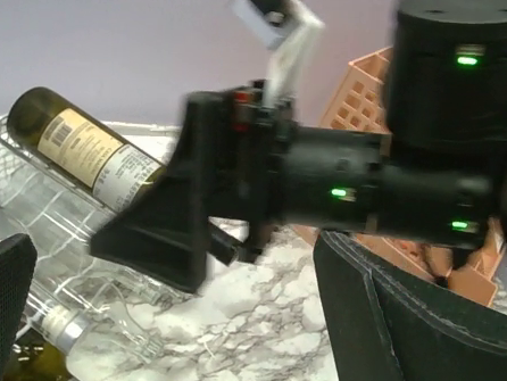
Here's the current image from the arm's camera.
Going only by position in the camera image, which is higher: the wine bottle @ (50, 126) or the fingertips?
The wine bottle @ (50, 126).
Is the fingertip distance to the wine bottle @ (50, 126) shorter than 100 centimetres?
Yes.
